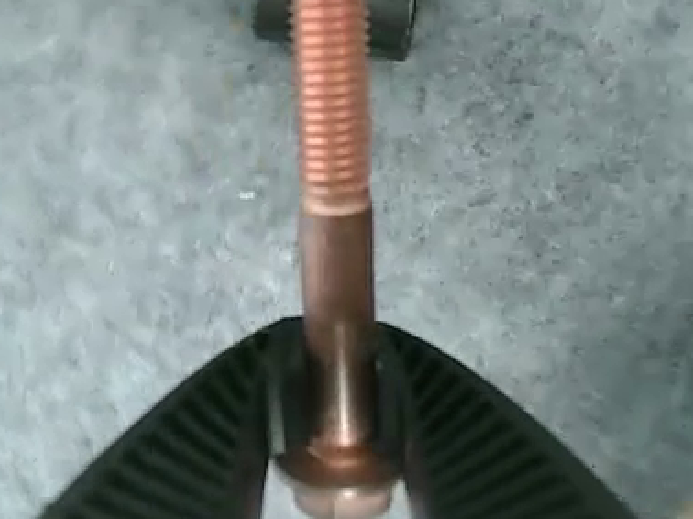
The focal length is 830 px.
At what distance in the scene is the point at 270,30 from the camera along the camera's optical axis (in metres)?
0.160

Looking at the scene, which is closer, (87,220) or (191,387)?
(191,387)

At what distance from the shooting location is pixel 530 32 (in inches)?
6.49

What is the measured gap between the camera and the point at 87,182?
0.179 m

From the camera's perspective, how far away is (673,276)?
19.2cm

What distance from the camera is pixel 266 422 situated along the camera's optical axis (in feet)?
0.372

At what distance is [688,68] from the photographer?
169 millimetres

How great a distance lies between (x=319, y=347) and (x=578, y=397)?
0.112 meters

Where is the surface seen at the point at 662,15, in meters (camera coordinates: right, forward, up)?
(0.064, 0.164, 0.049)

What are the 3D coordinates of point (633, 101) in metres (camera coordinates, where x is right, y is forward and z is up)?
(0.061, 0.172, 0.033)

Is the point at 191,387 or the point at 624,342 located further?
the point at 624,342

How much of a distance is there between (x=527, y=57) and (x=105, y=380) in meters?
0.123

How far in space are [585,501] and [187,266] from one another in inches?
4.72

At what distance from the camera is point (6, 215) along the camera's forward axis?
0.599 ft

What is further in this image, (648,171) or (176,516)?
(648,171)

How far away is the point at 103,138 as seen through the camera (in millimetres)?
175

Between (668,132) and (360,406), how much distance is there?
0.328 ft

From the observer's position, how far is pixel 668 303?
7.71 inches

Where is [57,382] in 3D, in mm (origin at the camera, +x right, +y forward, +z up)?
(-68, 203, -29)

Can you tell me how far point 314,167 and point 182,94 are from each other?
73mm
